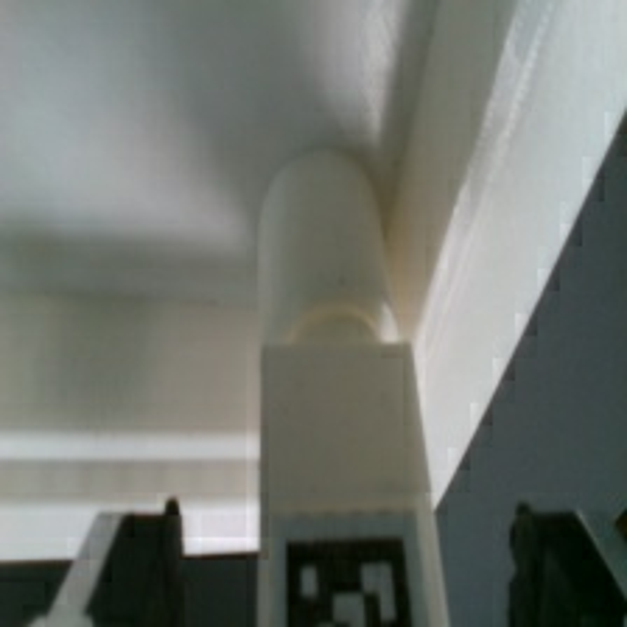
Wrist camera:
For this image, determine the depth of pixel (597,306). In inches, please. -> about 6.1 inches
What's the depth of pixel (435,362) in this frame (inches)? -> about 4.3 inches
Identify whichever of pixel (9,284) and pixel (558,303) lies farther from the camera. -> pixel (558,303)
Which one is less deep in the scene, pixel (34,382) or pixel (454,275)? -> pixel (454,275)
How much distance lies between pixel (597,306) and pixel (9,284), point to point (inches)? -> about 7.2 inches
